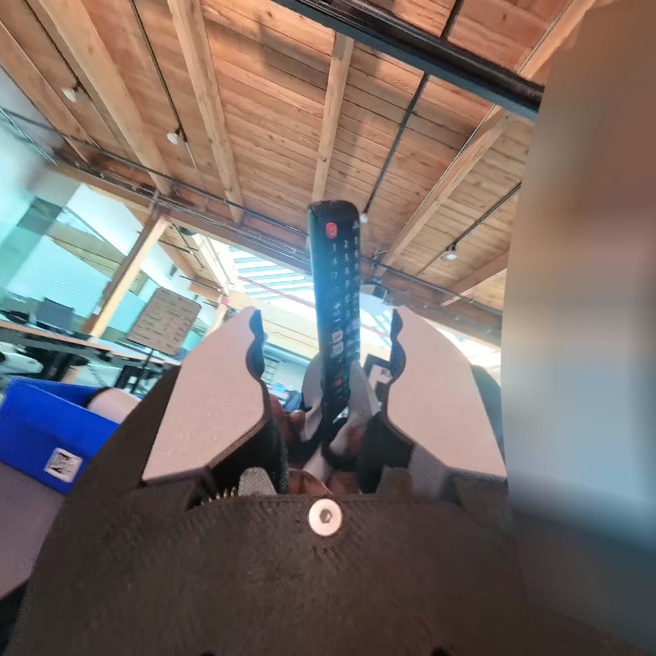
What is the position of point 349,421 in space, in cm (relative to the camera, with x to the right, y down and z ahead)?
(1.8, 7.7, 22.5)

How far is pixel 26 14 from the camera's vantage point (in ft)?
8.967

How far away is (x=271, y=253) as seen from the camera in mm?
4672

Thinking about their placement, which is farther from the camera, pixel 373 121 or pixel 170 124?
pixel 170 124

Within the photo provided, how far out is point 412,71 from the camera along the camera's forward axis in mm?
2079

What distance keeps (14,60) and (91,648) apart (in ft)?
18.419

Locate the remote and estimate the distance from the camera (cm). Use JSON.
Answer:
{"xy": [333, 305], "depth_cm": 18.7}

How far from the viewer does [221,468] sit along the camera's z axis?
63 millimetres

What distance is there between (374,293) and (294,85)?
97.24 inches

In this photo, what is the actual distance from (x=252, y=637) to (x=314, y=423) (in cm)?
20.5

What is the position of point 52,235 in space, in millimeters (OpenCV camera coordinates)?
(-4388, -1465, 4378)

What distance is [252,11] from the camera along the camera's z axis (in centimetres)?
208.5

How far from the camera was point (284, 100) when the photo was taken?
2.639 meters

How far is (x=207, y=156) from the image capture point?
3.724 m

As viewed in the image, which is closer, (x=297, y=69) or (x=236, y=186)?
(x=297, y=69)

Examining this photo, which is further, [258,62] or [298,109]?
[298,109]

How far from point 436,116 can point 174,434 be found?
119.58 inches

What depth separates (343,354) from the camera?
0.678 feet
